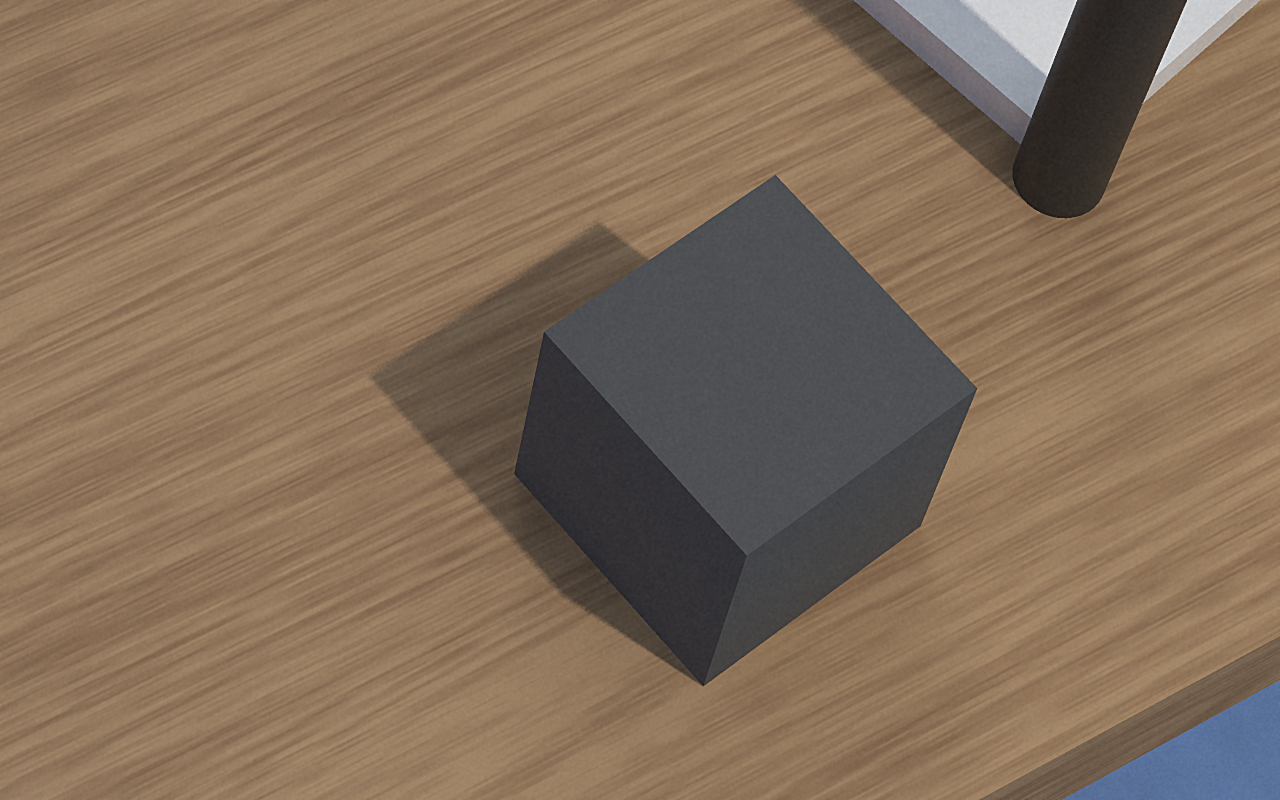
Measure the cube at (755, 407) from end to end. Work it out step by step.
Physical span ≈ 6.4 cm
Opposite edges: (588, 557), (885, 292)
Span in the image = √((885 - 588)² + (557 - 292)²) = 398 px
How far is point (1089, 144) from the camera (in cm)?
64.5
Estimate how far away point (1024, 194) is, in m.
0.66
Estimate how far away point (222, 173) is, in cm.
64.9
